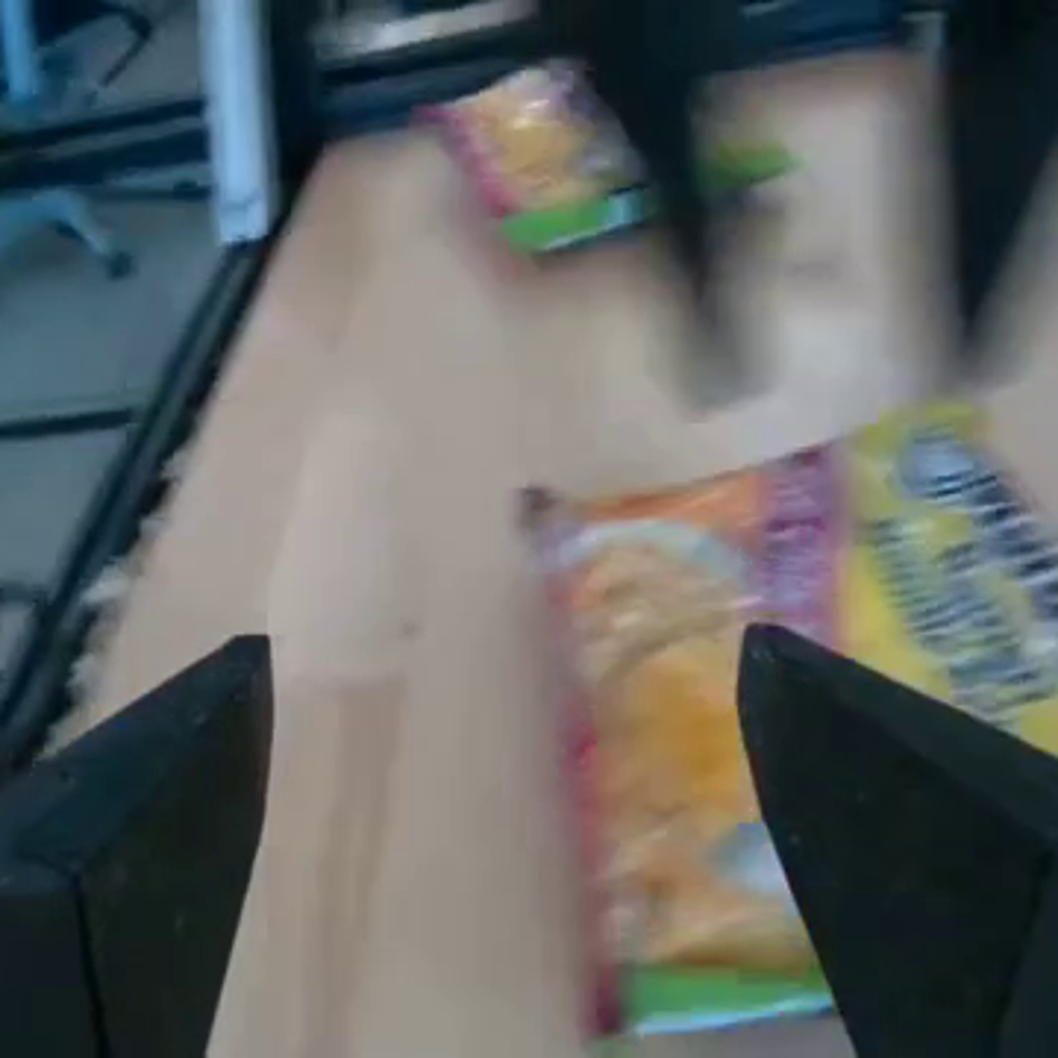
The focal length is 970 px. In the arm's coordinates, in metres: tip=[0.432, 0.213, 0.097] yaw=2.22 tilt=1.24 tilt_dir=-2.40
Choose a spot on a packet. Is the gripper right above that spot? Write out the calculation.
Packet: at (697, 938)
Going straight down, the gripper lands at: (584, 974)
Error right in the picture ≈ 0.019 m
Error up in the picture ≈ 0.003 m
Picture right, in the arm's axes = (cos(yaw), sin(yaw)) = (cos(2.22), sin(2.22)) = (-0.605, 0.797)
Picture up, in the arm's axes = (-sin(yaw), cos(yaw)) = (-0.797, -0.605)
Move = error right · picture right + error up · picture up = 0.019 · (-0.605, 0.797) + 0.003 · (-0.797, -0.605) = (-0.014, 0.013) m
Goal = tip + move = (0.432, 0.213) + (-0.014, 0.013) = (0.418, 0.226) m
Distance to move = √((-0.014)² + 0.013²) = 0.019 m
Lined up (within 0.02 m)? 0.019 < 0.02, so yes
